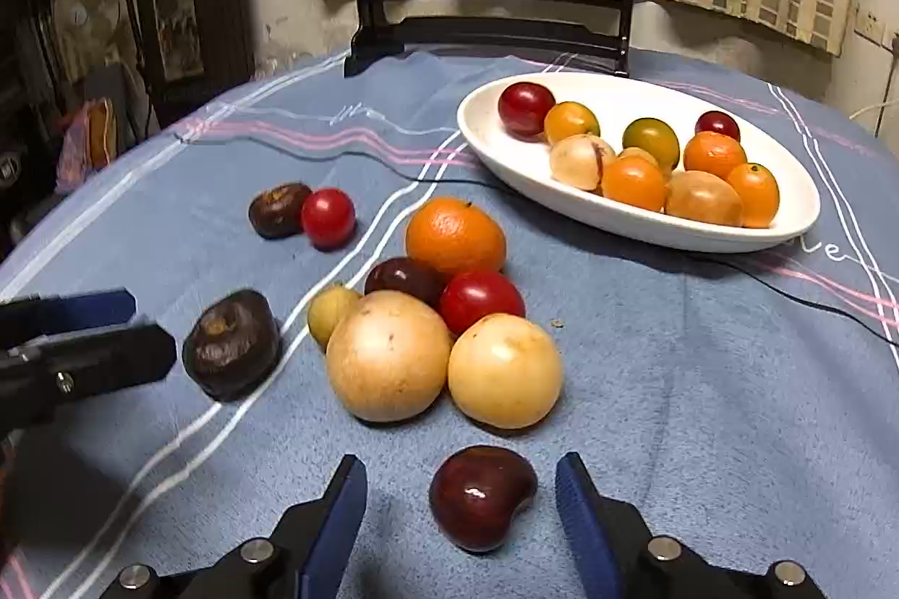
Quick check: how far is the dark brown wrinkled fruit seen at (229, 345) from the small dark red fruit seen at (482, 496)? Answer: Approx. 11.5 centimetres.
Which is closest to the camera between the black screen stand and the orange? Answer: The orange.
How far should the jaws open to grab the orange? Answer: Approx. 4.6 centimetres.
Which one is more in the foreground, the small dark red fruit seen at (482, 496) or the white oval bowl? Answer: The small dark red fruit.
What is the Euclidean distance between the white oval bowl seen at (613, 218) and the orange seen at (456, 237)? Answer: Approx. 7.5 centimetres.
